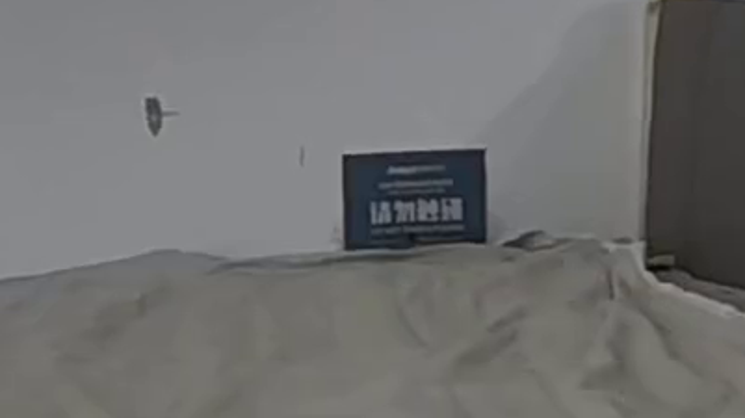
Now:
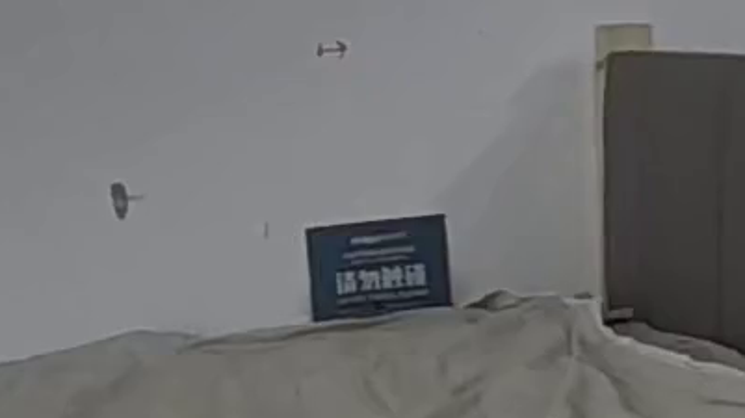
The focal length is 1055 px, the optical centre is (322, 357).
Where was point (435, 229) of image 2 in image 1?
[474, 164]
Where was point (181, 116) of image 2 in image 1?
[221, 34]
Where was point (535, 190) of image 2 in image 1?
[579, 130]
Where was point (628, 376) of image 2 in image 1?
[672, 323]
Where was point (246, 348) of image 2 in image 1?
[276, 272]
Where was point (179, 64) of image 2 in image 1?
out of view
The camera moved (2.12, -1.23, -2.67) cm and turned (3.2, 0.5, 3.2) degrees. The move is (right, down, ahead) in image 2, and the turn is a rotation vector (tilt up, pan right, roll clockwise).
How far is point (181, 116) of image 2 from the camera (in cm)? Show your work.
Match in image 1: (221, 34)
Lens distortion: too large to triangulate
Depth ≈ 123.0 cm
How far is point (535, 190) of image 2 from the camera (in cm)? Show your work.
Match in image 1: (579, 130)
Lens distortion: too large to triangulate
Depth ≈ 131.6 cm
